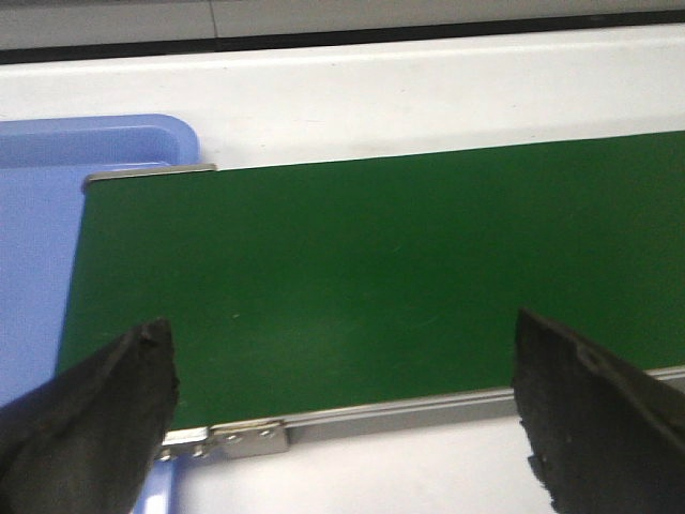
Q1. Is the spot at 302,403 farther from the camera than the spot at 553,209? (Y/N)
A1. N.

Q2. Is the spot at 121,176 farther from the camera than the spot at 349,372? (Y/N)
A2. Y.

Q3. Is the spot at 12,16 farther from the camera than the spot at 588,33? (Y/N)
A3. N.

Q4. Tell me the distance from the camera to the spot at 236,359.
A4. 0.261 m.

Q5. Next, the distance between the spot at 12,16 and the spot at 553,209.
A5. 0.431 m.

